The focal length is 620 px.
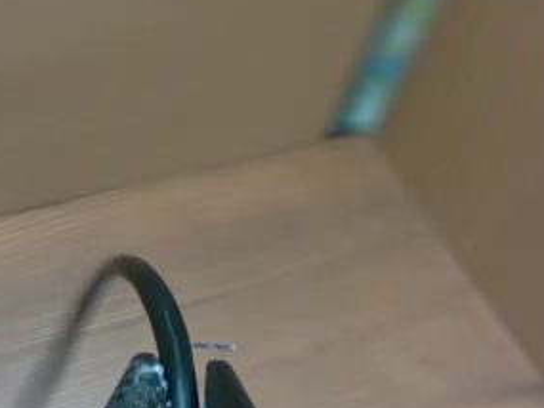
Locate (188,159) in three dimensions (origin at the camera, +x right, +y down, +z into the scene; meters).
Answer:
(-0.106, -0.056, 0.763)

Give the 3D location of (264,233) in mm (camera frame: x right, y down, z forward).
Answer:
(-11, 35, 750)

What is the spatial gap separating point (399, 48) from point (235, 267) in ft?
1.106

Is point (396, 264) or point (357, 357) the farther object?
point (396, 264)

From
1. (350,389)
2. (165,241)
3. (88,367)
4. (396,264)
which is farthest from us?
(396,264)

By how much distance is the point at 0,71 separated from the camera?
21.01 inches

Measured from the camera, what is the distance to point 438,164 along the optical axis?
0.780m

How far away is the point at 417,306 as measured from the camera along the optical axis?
732 mm

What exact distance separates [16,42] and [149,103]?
0.169 meters

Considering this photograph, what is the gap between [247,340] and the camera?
66.2 cm

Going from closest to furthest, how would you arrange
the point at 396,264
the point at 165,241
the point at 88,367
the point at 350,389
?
the point at 88,367, the point at 350,389, the point at 165,241, the point at 396,264

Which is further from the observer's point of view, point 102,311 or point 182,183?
point 182,183

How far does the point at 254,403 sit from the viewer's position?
62.5 cm

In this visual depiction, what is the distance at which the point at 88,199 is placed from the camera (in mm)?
727

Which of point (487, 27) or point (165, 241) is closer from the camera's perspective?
point (487, 27)

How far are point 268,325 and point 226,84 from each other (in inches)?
10.52

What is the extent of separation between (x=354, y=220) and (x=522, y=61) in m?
0.267

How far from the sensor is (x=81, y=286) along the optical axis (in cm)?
65.9

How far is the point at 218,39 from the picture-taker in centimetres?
62.8

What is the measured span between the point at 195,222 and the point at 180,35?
235 mm

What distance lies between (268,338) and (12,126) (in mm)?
344

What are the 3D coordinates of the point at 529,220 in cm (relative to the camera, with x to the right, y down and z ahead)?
(26.3, 1.5, 67.7)

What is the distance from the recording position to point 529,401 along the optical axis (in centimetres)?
68.9
